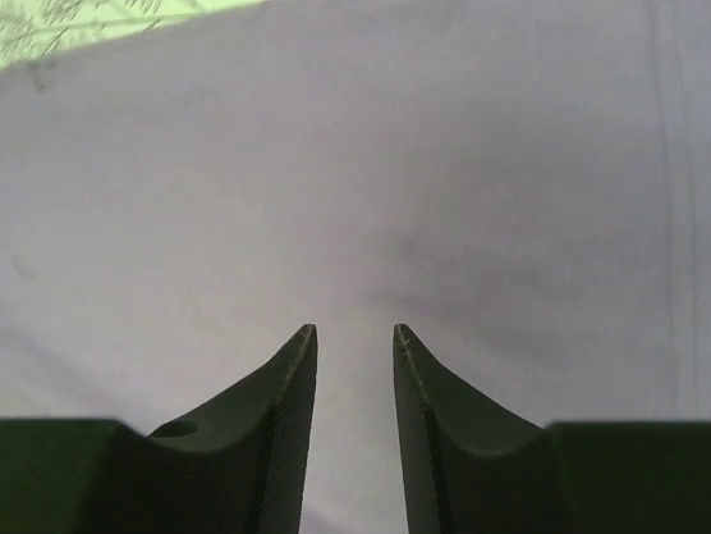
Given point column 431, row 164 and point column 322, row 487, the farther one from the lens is point column 322, row 487.
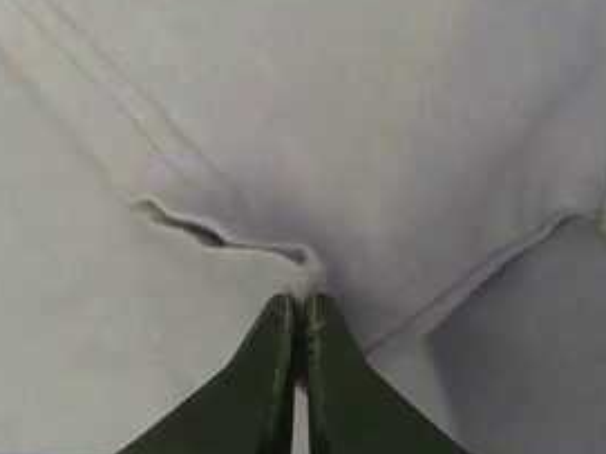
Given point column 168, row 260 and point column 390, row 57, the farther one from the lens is point column 168, row 260.
